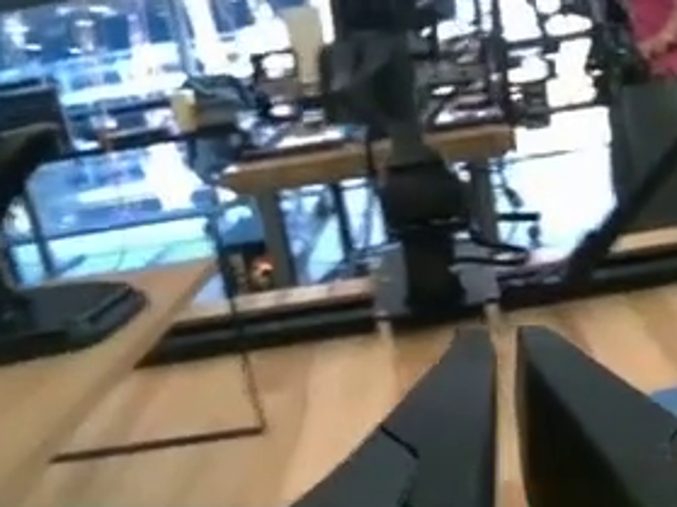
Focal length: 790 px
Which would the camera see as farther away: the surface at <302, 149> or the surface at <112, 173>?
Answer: surface at <112, 173>
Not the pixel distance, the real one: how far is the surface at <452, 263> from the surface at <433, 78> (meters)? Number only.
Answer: 0.25
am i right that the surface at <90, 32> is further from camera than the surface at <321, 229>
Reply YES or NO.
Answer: YES.
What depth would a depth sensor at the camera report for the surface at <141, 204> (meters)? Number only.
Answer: 4.26
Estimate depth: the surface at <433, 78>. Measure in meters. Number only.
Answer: 0.58
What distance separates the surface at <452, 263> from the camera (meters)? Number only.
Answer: 0.79
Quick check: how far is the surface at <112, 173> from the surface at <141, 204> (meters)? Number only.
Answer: 0.22
